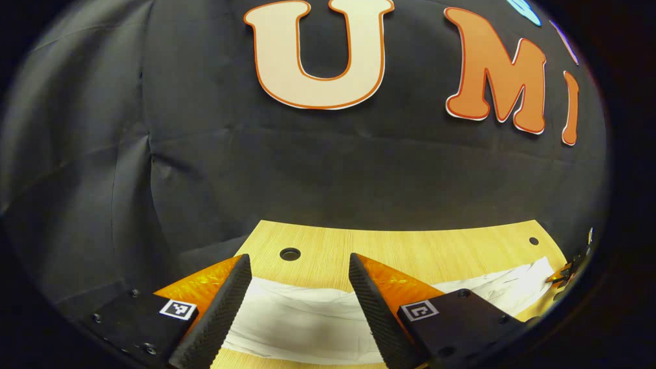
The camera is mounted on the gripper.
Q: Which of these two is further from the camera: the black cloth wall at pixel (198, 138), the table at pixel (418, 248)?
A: the table
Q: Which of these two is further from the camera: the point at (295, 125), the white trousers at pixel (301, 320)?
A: the point at (295, 125)
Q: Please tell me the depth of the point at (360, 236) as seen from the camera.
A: approx. 622 mm
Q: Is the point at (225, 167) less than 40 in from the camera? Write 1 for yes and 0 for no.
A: 1
